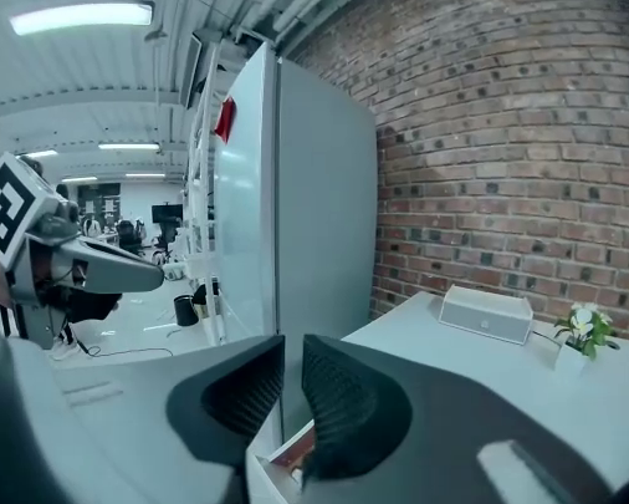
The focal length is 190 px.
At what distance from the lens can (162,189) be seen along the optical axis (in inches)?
133.21

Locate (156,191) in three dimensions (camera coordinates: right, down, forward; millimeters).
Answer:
(-3625, -1397, 3315)

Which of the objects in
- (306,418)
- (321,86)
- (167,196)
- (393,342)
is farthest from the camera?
(167,196)

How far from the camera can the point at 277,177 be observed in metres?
0.429

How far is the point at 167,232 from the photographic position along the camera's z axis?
3.328 metres

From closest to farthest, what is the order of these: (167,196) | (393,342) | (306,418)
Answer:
(393,342) < (306,418) < (167,196)

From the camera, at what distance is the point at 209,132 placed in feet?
2.370

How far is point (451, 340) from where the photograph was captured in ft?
1.277

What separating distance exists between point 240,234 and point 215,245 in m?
0.356

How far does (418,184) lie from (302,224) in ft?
1.696

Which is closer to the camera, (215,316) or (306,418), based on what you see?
(306,418)

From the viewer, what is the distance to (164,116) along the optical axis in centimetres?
222.4

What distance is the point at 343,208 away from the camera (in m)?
0.615

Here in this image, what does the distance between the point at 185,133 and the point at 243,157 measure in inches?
165.91

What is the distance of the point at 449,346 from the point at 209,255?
3.134ft

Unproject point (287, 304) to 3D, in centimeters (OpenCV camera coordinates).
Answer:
(-7.3, 14.6, 50.9)

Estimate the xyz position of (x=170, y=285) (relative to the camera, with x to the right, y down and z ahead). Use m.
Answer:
(-2.210, 0.545, 2.409)

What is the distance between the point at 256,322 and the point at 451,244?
706 mm

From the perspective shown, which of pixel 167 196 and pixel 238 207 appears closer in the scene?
pixel 238 207

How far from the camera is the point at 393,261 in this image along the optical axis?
80.5 cm

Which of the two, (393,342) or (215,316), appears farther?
(215,316)

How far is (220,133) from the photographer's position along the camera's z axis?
552mm

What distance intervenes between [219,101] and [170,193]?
3.689 m
